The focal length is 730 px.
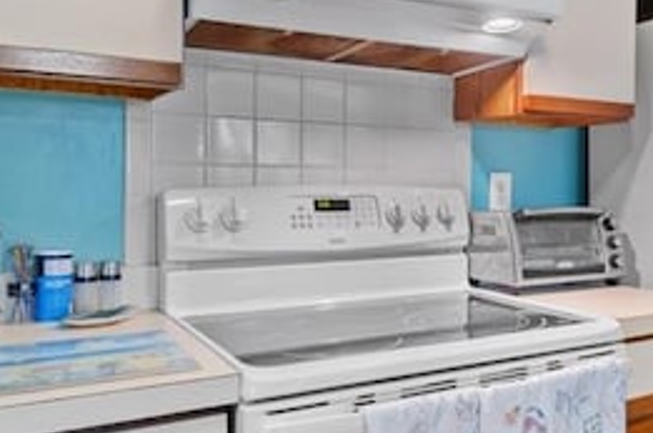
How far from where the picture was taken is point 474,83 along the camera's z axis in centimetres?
194

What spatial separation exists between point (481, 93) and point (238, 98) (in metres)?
0.63

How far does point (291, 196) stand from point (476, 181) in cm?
60

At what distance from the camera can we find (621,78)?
187 cm

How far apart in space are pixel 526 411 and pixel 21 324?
1000 mm

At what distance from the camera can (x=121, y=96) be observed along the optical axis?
1636 mm

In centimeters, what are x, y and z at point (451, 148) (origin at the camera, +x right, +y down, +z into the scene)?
(36, -19, 202)

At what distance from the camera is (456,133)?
6.65 ft

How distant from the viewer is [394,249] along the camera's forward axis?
1882mm

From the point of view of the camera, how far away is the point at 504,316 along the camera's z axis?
161 cm

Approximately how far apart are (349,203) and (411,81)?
403mm

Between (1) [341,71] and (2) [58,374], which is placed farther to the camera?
(1) [341,71]

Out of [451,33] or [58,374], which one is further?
[451,33]

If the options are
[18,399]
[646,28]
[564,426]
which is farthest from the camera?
[646,28]

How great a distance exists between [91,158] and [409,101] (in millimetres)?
789

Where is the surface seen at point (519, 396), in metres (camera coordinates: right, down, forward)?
(0.35, 0.32, 1.28)

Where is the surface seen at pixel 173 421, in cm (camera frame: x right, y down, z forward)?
(-20, 29, 113)

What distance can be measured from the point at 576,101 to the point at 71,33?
46.4 inches

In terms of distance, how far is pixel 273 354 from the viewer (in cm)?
134

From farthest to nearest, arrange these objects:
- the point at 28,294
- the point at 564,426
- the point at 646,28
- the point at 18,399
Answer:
the point at 646,28
the point at 28,294
the point at 564,426
the point at 18,399

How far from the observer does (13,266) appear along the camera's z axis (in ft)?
5.30

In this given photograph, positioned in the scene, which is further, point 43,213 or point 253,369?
point 43,213

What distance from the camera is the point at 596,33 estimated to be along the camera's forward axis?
5.99 ft
